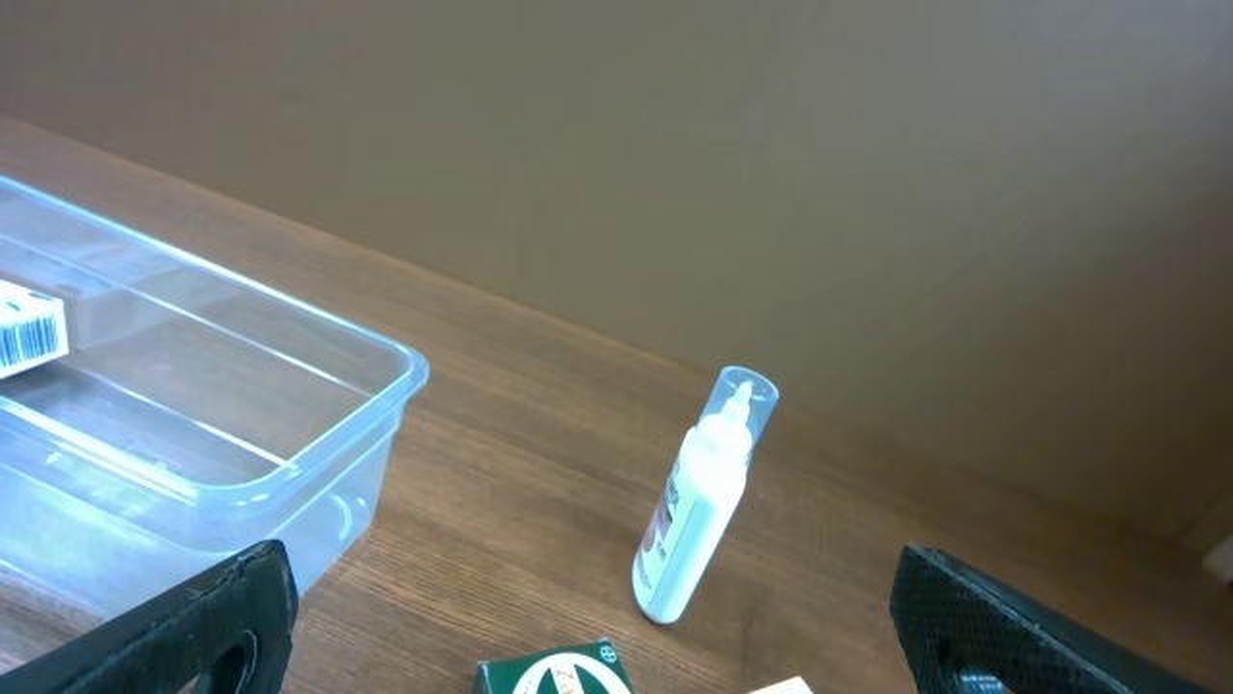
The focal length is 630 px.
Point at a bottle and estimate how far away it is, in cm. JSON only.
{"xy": [700, 500], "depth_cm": 29.7}
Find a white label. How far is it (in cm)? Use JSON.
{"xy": [31, 311], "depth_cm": 32.6}
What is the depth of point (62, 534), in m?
0.233
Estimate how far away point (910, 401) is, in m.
0.607
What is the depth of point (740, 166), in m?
0.546
